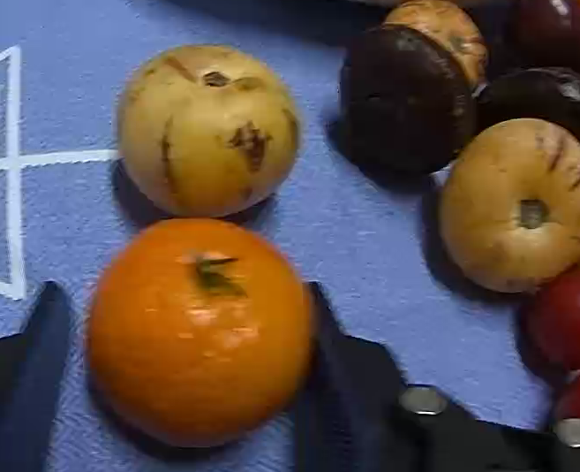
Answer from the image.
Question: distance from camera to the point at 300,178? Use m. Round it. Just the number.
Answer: 0.16

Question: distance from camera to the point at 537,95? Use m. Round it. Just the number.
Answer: 0.14

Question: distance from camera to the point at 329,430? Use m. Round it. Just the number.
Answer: 0.12

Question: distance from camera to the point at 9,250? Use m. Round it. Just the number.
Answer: 0.12

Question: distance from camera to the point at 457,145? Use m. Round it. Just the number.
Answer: 0.14

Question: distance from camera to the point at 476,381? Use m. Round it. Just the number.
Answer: 0.14

